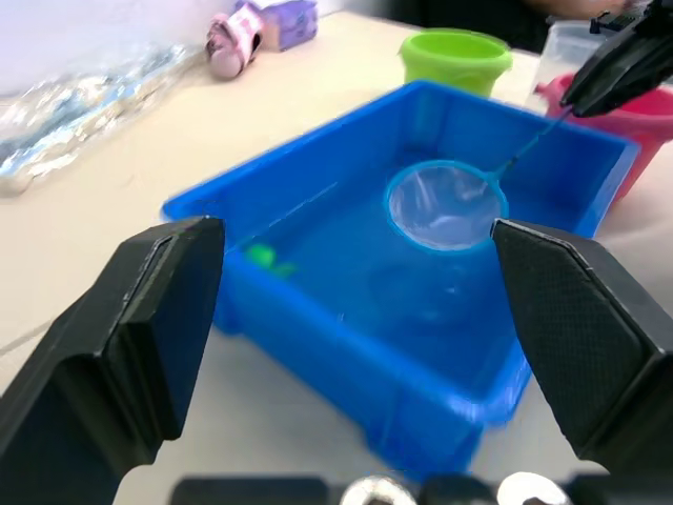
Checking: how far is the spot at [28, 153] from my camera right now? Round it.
Approximately 41 cm

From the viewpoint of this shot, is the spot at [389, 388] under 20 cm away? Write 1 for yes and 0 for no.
1

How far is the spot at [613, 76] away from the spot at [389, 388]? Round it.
Approximately 21 cm

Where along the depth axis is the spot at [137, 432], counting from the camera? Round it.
Approximately 6 cm

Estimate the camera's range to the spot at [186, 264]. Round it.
Approximately 7 cm

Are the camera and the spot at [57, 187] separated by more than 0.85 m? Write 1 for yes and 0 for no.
0

